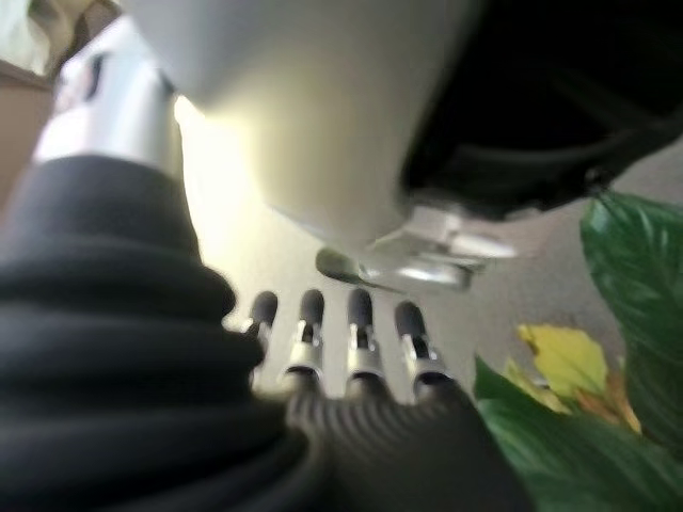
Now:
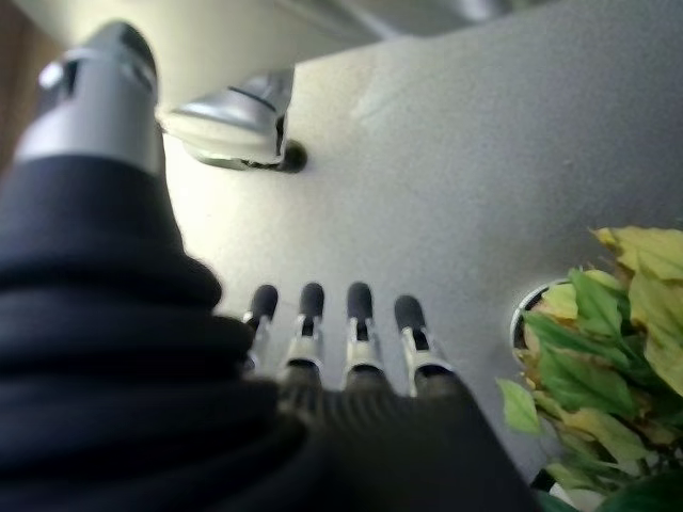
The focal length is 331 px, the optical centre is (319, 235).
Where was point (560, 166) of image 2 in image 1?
[523, 260]
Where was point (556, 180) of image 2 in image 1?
[520, 274]
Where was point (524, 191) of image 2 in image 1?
[485, 284]
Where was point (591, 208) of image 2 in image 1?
[568, 304]
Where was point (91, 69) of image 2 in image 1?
on the gripper
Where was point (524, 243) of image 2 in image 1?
[492, 338]
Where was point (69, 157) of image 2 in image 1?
on the gripper
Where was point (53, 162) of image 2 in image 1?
on the gripper
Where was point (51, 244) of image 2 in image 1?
on the gripper
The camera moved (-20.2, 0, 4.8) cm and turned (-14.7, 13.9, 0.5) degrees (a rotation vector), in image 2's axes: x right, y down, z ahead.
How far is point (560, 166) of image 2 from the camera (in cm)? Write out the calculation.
In image 1: (523, 260)
Lens distortion: too large to triangulate
Depth ≈ 54.9 cm
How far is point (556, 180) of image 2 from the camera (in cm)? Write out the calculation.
In image 1: (520, 274)
Lens distortion: too large to triangulate
Depth ≈ 54.9 cm
